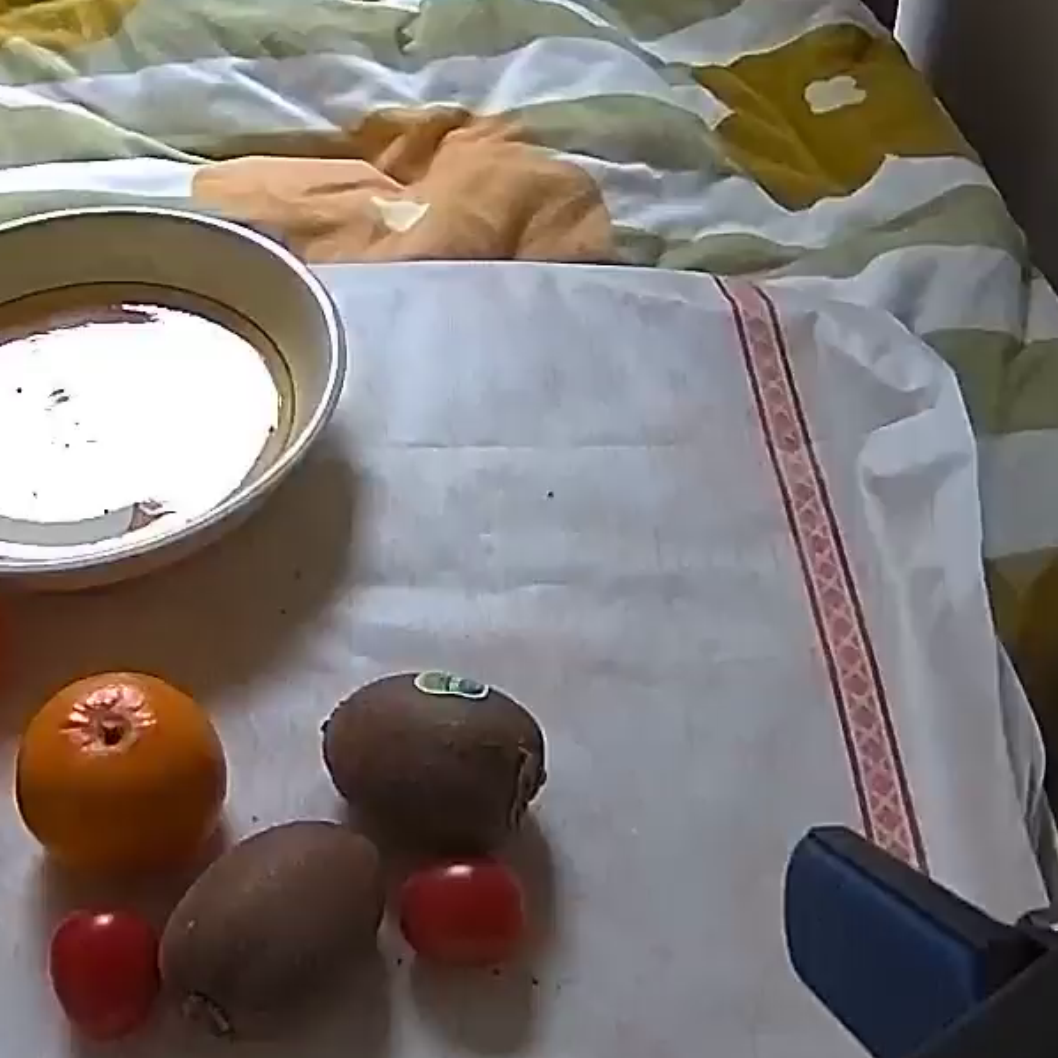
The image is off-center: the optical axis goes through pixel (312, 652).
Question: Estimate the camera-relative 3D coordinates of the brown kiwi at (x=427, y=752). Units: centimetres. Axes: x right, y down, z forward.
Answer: (2.1, 6.1, 35.2)

